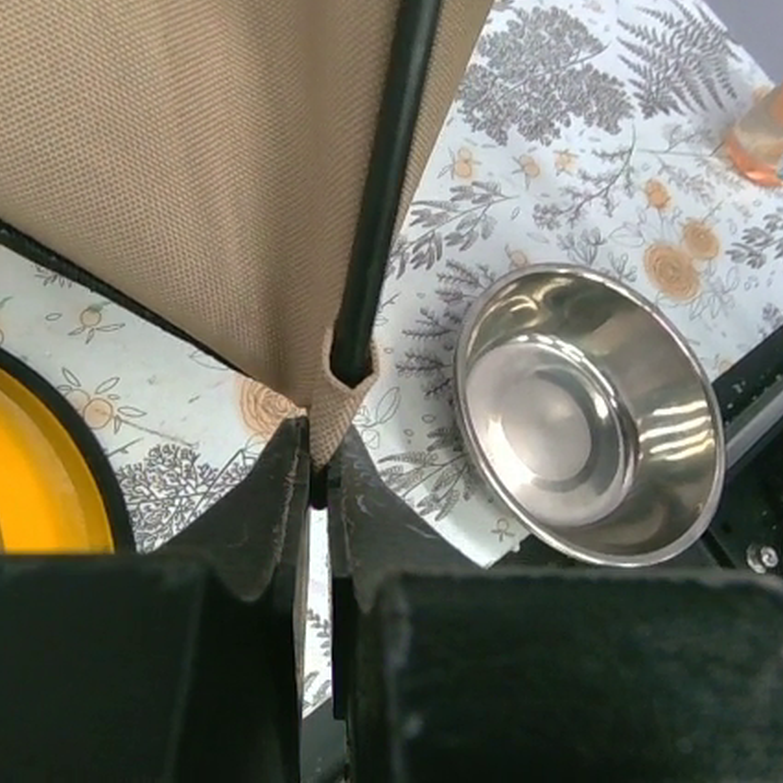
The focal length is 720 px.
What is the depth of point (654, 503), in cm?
32.7
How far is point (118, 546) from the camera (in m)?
0.26
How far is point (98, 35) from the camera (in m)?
0.10
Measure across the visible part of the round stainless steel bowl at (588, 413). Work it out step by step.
Physical span ≈ 13.6 cm
Opposite edges: (481, 298), (699, 534)
Span in pixels = √((699 − 481)² + (534 − 298)²) = 321 px
